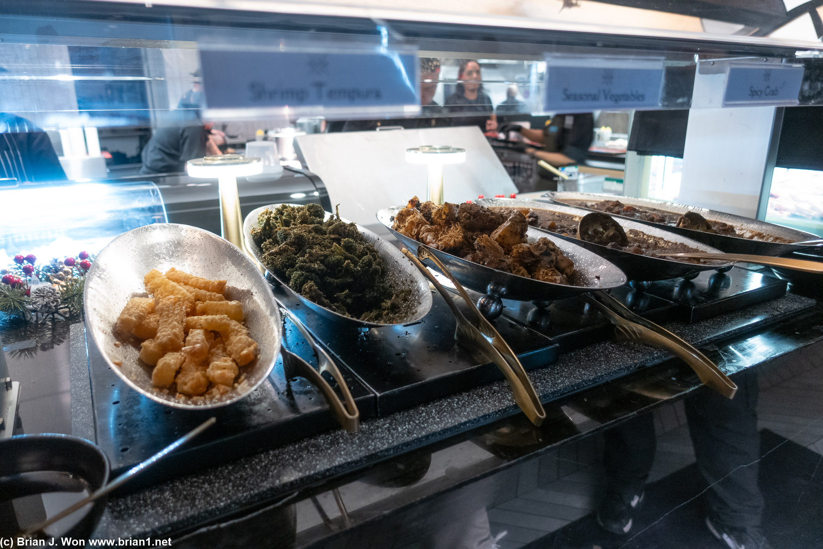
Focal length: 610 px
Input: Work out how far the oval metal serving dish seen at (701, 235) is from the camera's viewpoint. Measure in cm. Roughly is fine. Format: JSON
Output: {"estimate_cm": 106}
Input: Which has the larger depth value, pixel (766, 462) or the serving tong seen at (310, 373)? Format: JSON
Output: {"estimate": "pixel (766, 462)"}
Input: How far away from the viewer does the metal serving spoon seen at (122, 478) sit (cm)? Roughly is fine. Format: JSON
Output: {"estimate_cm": 55}
